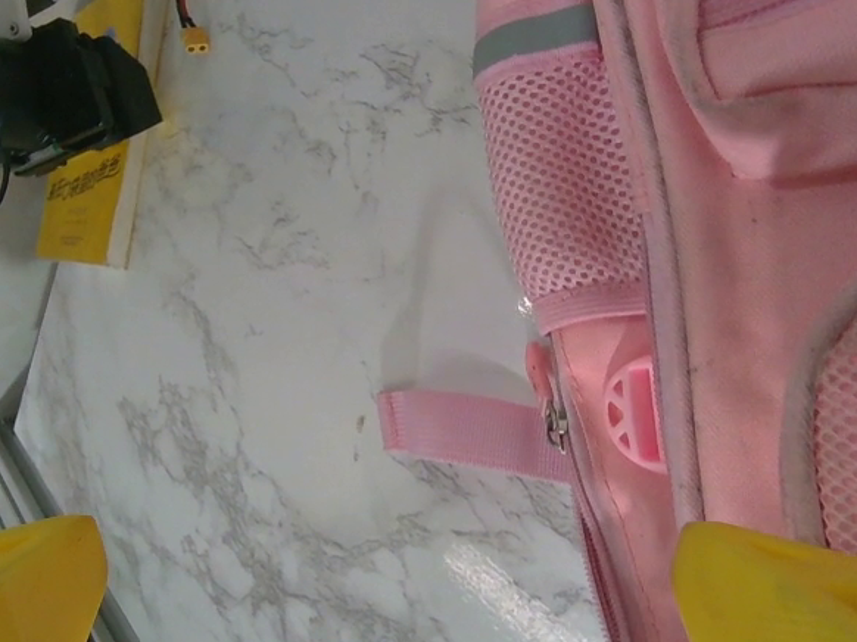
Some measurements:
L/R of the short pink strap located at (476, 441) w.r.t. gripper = right
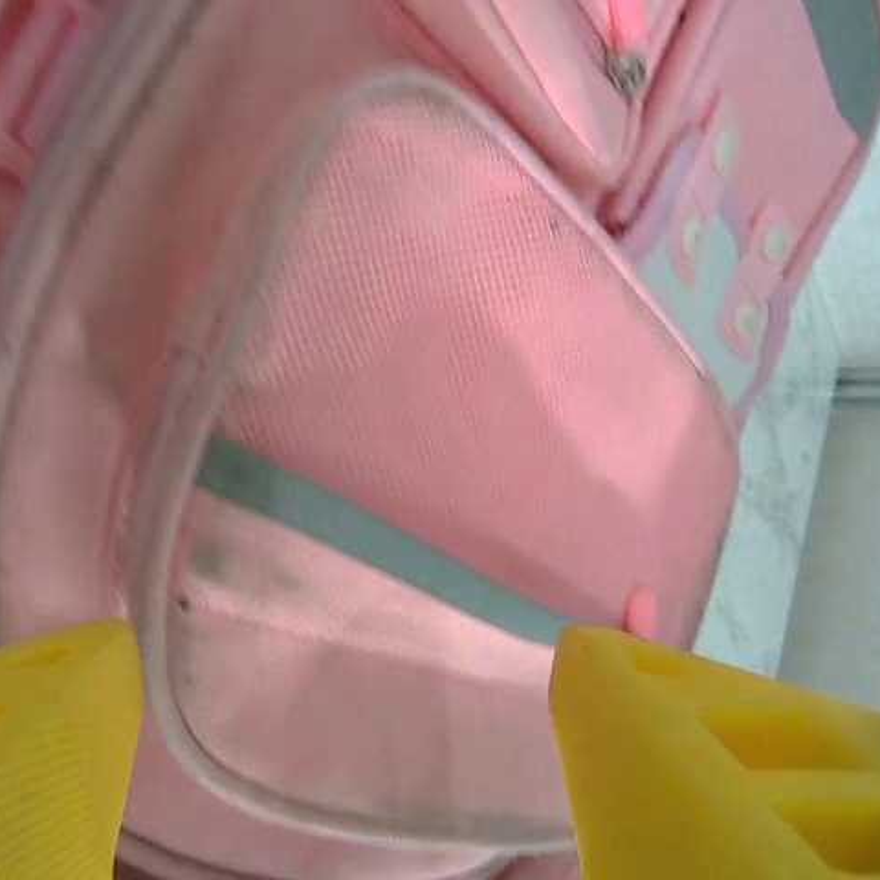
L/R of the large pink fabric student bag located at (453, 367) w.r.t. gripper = right
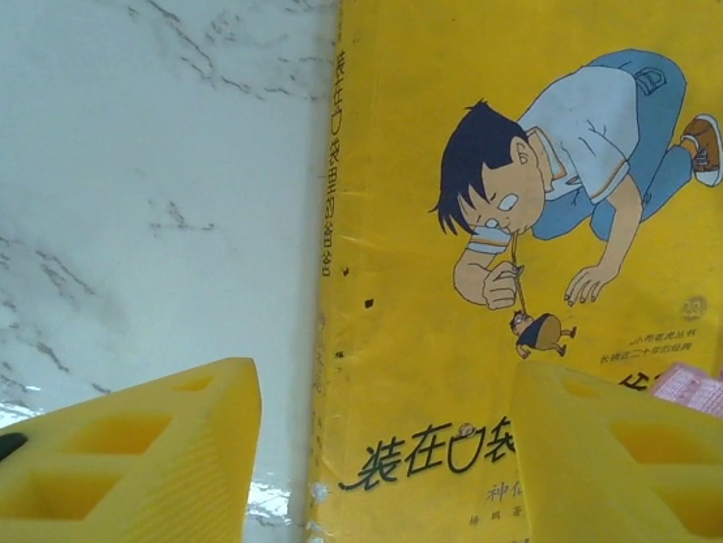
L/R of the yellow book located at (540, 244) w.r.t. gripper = right
